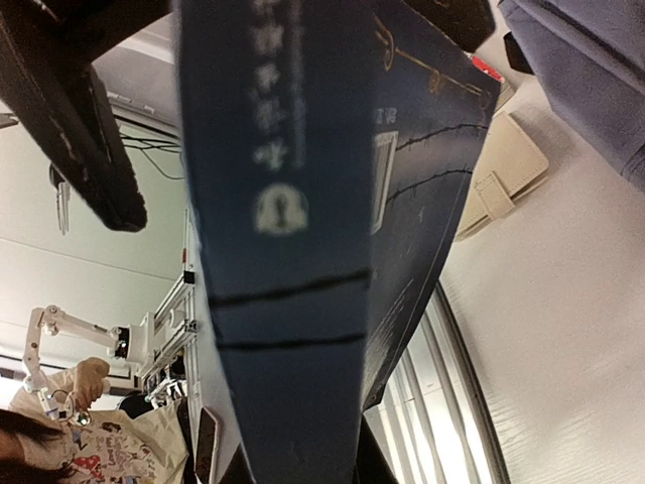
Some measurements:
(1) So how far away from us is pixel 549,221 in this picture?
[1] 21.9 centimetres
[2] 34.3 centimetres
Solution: [1]
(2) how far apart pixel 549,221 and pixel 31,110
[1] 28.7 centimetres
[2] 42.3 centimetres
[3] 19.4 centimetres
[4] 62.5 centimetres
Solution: [1]
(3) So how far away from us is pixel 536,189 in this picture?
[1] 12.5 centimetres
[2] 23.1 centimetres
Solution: [2]
